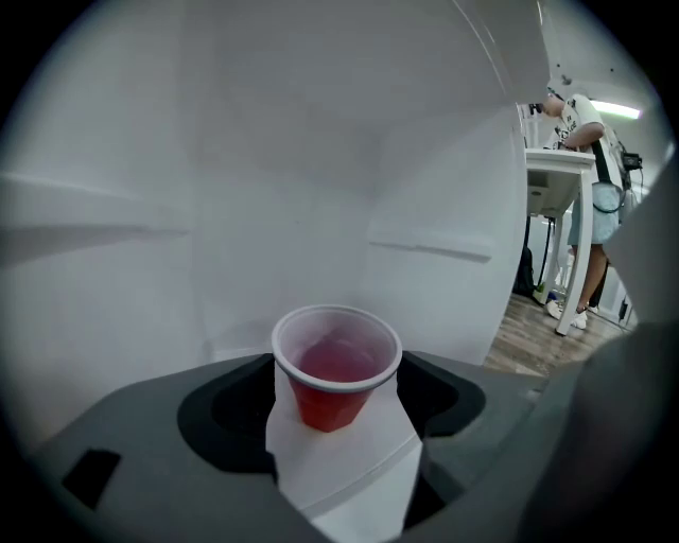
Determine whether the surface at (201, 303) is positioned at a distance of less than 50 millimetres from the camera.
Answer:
No.
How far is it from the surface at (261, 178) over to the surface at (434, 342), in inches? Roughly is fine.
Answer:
Around 9 inches, point to point.
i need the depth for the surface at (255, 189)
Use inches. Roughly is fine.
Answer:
Approximately 5 inches.
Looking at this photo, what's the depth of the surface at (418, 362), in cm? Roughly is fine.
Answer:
7 centimetres.
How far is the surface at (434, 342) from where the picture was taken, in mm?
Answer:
Estimated at 151 millimetres.
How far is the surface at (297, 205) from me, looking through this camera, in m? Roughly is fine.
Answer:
Its depth is about 0.15 metres.
